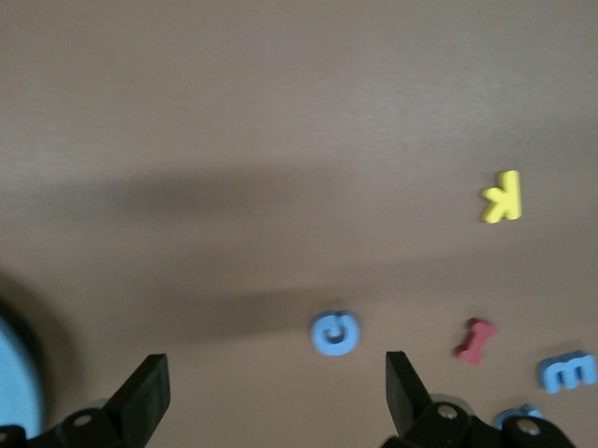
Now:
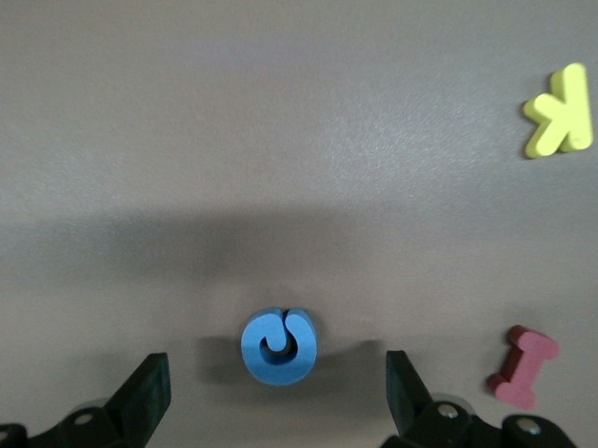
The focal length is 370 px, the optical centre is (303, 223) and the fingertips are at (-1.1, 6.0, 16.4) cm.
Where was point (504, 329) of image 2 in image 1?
[464, 320]
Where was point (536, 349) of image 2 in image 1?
[484, 331]
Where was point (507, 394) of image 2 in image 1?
[465, 356]
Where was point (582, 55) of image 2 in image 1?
[518, 163]
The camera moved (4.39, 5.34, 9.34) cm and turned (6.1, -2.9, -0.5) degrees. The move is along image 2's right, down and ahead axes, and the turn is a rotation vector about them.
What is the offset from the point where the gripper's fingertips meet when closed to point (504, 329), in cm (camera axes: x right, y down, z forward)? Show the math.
Same point in image 1: (464, 320)
Lens distortion: small
With the camera's turn undone = (464, 320) rotated by (-6.1, 2.9, 0.5) degrees = (492, 368)
Disparity in y = 368 − 329 = 39 px
Pixels from centre = 368 − 223 = 145 px
Depth = (focal length × move down − pixels from centre × move ahead) ÷ disparity = (370 × 5.34 − 145 × 9.34) ÷ 39 = (1975.8 − 1354.3) ÷ 39 = 621.5 ÷ 39 = 15.9 cm
Right of the camera = (x − centre x) × depth ÷ focal length = (504 − 303) × 15.9 ÷ 370 = 8.6 cm
Down from the camera = (y − centre y) × depth ÷ focal length = (329 − 223) × 15.9 ÷ 370 = 4.6 cm
From the fingertips = (right, down, depth) − fingertips = (8.6, 4.6, 15.9) − (-1.1, 6.0, 16.4) = (9.7, -1.4, -0.5) cm
Between the fingers? no
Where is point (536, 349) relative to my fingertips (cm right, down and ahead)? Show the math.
Same point in image 1: (484, 331)
Lens distortion: small
With the camera's turn undone = (484, 331) rotated by (-6.1, 2.9, 0.5) degrees = (514, 381)
Disparity in y = 381 − 349 = 32 px
Pixels from centre = 381 − 223 = 158 px
Depth = (focal length × move down − pixels from centre × move ahead) ÷ disparity = (370 × 5.34 − 158 × 9.34) ÷ 32 = (1975.8 − 1475.72) ÷ 32 = 500.08 ÷ 32 = 15.6 cm
Right of the camera ≈ 10.0 cm
Down from the camera ≈ 5.4 cm
From the fingertips = (right, down, depth) − fingertips = (10.0, 5.4, 15.6) − (-1.1, 6.0, 16.4) = (11.1, -0.6, -0.8) cm
Between the fingers? no
